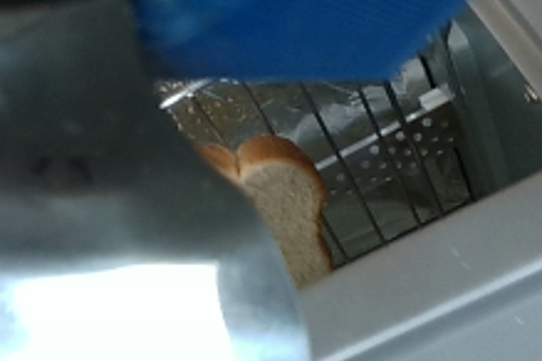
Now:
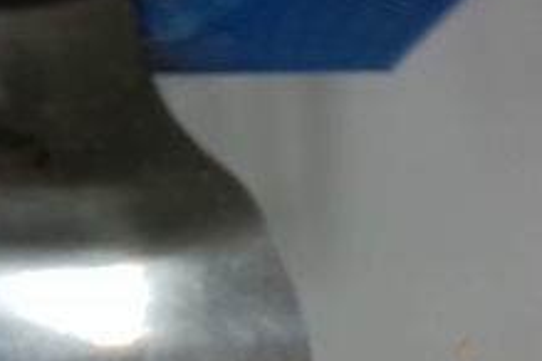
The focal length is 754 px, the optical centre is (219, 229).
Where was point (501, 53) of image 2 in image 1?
out of view
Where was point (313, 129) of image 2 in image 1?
out of view
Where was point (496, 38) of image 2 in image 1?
out of view
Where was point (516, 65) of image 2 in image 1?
out of view
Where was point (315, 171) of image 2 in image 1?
out of view
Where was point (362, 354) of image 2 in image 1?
out of view
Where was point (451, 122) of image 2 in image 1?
out of view
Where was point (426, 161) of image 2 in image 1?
out of view
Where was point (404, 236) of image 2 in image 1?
out of view
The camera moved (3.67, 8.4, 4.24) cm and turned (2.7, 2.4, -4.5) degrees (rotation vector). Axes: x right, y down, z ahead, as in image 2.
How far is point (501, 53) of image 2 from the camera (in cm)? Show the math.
Same point in image 1: out of view, so can't triangulate
Estimated depth ~ 17.4 cm
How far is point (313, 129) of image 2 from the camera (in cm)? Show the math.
Same point in image 1: out of view, so can't triangulate
Estimated depth ~ 17.7 cm
